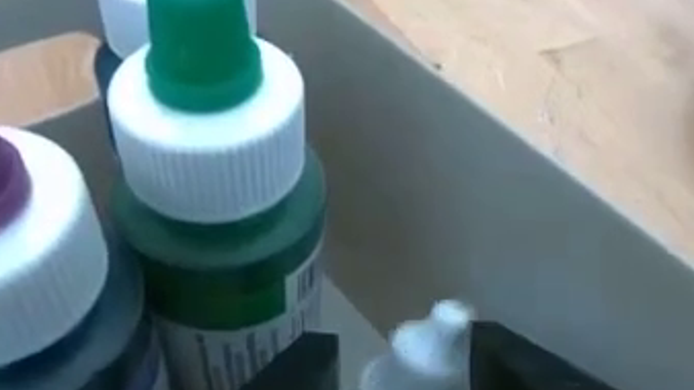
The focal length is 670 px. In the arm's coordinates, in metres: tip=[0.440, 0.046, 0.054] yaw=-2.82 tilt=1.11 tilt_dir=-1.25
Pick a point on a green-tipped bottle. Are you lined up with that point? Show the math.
Green-tipped bottle: pixel (206, 169)
Where the gripper would land if it went straight down: (406, 346)
Error right in the picture ≈ -0.029 m
Error up in the picture ≈ 0.004 m
Picture right, in the arm's axes = (cos(yaw), sin(yaw)) = (cos(-2.82), sin(-2.82)) = (-0.949, -0.316)
Picture up, in the arm's axes = (-sin(yaw), cos(yaw)) = (0.316, -0.949)
Move = error right × picture right + error up × picture up = -0.029 × (-0.949, -0.316) + 0.004 × (0.316, -0.949) = (0.029, 0.005) m
Goal = tip + move = (0.440, 0.046) + (0.029, 0.005) = (0.469, 0.051) m
Distance to move = √(0.029² + 0.005²) = 0.029 m
Lined up (within 0.02 m)? 0.029 ≥ 0.02, so no
